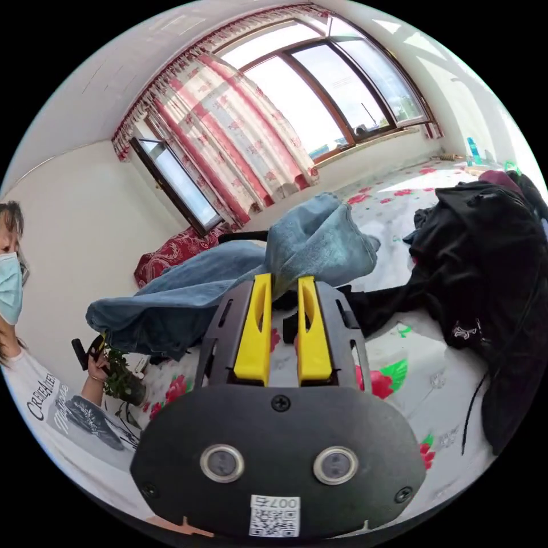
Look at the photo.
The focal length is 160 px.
lens-to-spot at (380, 356) distance (centimeters)	31
the spot at (281, 144) distance from viewpoint (centimeters)	129
range to the spot at (183, 237) (centimeters)	149
